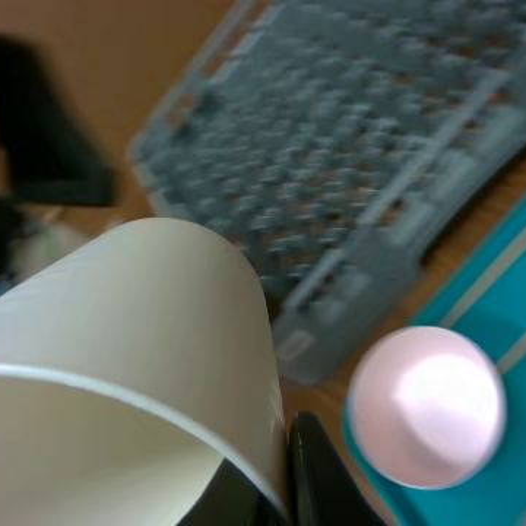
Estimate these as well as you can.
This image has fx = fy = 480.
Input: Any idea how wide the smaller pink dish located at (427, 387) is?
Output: 12.0 cm wide.
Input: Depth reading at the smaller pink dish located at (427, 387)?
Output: Maybe 39.1 cm.
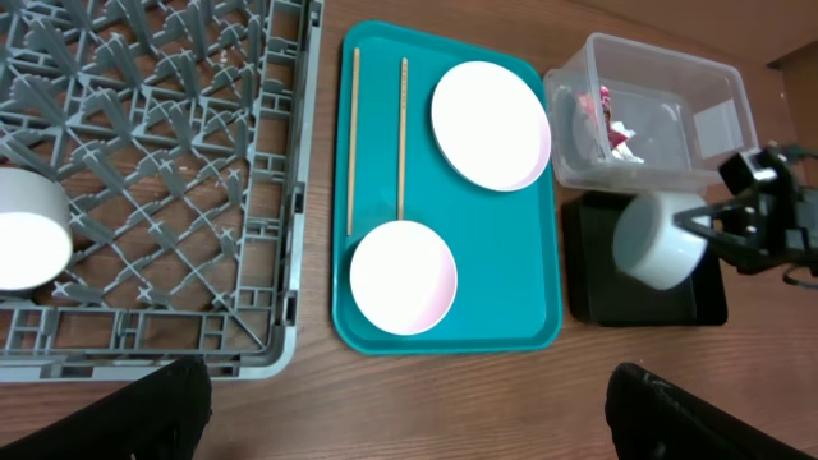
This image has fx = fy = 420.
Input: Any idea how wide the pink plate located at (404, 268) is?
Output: 11.7 cm wide.
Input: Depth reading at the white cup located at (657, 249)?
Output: Maybe 44.0 cm.
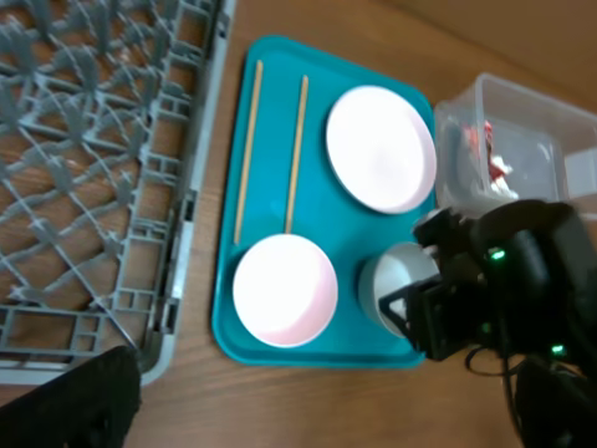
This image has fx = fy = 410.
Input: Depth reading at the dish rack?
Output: Maybe 40.9 cm.
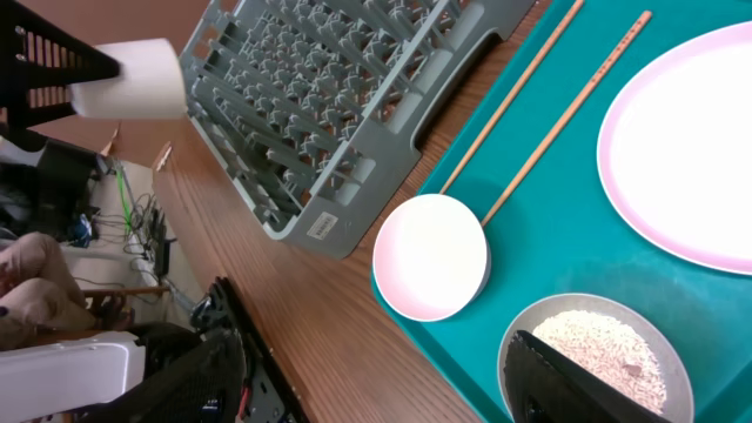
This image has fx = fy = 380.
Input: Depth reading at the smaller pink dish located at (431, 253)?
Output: Maybe 39.2 cm.
